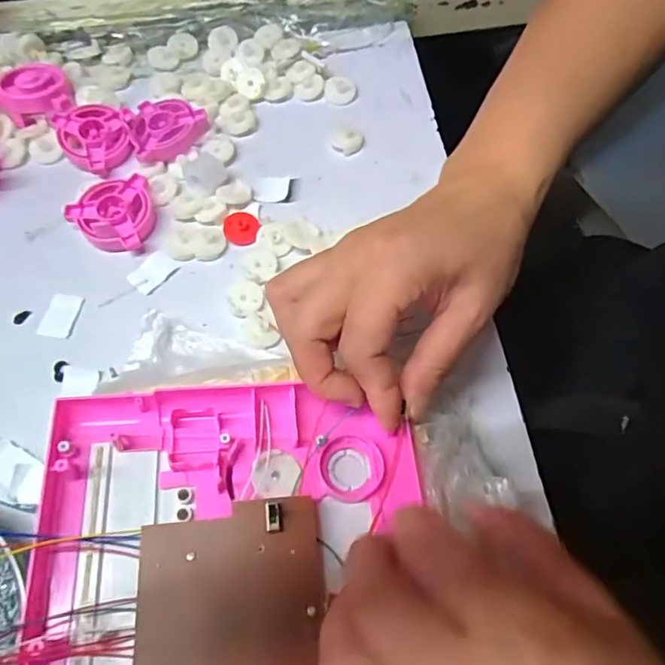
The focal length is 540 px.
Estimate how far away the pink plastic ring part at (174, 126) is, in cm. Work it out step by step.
Opposite edges: (129, 125), (209, 125)
True span ≈ 5.7 cm
Span in pixels = 209 - 129 = 80 px
Distance from the camera = focal length * true span / span in pixels = 540 * 5.7 / 80 = 38.5 cm
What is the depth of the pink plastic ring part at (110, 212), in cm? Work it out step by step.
Opposite edges: (63, 214), (156, 214)
True span ≈ 6.1 cm
Span in pixels = 156 - 63 = 93 px
Distance from the camera = focal length * true span / span in pixels = 540 * 6.1 / 93 = 35.4 cm
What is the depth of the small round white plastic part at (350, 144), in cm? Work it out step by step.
Opposite edges: (330, 141), (364, 141)
True span ≈ 2.4 cm
Span in pixels = 364 - 330 = 34 px
Distance from the camera = focal length * true span / span in pixels = 540 * 2.4 / 34 = 38.1 cm
